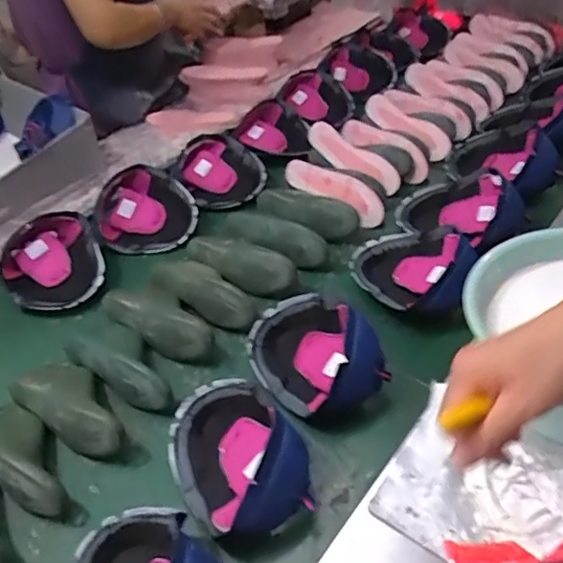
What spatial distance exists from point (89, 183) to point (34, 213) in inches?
4.84

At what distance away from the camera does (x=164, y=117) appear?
134.1cm

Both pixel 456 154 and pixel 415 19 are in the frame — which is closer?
pixel 456 154

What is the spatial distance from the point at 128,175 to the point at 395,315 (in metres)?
0.59

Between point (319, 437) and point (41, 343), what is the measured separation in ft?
1.62

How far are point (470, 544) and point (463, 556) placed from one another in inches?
0.61

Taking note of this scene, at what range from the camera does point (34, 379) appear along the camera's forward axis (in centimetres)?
79.5

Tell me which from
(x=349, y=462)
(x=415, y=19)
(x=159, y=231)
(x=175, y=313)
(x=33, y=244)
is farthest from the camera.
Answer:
(x=415, y=19)

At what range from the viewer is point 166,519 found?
2.059ft

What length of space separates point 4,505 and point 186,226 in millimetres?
563

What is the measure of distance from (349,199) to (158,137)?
1.713 feet

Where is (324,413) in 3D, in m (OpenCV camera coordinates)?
(0.055, 0.170, 0.721)

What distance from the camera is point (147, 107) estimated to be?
1337 millimetres

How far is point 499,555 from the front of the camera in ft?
1.87

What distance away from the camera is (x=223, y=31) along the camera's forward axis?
56.87 inches

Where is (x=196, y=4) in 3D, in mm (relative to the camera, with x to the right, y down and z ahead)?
(-200, -654, 1320)

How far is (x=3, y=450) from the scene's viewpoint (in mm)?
685

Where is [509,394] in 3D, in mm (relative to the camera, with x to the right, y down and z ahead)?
(151, 74, 370)

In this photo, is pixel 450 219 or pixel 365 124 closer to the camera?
pixel 450 219

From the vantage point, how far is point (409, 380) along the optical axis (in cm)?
77.4

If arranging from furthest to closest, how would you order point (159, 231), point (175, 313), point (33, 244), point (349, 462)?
point (159, 231) → point (33, 244) → point (175, 313) → point (349, 462)

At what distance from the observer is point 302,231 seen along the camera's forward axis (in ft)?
3.22

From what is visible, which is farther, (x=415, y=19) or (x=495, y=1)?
(x=415, y=19)
